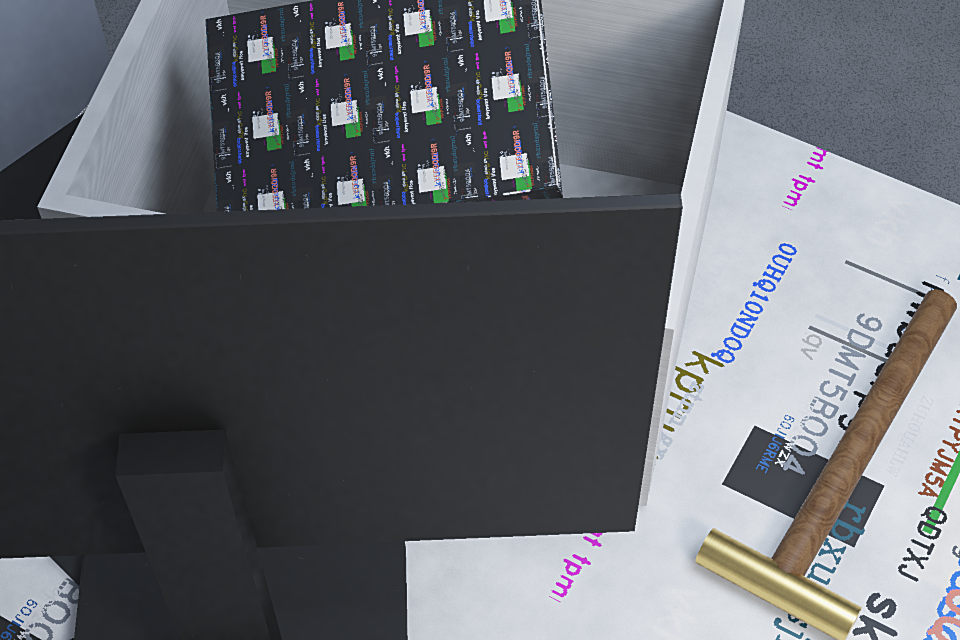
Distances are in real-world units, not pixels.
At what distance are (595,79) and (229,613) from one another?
0.49 metres

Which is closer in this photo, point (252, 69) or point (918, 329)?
point (252, 69)

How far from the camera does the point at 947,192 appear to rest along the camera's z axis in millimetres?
2101

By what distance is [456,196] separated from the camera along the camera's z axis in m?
1.04

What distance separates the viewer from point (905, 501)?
45.03 inches

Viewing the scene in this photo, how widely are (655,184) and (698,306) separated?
0.12m

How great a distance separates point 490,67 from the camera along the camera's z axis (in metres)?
1.06

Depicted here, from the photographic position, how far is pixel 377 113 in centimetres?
106.7

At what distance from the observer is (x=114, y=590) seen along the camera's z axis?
1.10 m

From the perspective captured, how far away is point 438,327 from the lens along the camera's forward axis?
787mm

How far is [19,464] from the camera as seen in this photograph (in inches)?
34.56

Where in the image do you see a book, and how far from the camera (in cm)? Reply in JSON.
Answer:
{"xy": [381, 104], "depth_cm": 106.8}

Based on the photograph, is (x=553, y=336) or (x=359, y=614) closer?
(x=553, y=336)

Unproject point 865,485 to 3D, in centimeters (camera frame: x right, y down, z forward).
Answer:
(27.1, 11.6, 115.1)

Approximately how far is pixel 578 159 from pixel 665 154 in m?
0.07

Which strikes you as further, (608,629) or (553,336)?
(608,629)

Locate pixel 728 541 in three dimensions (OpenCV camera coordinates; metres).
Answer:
(0.167, 0.149, 1.099)

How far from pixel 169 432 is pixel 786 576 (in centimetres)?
44.6
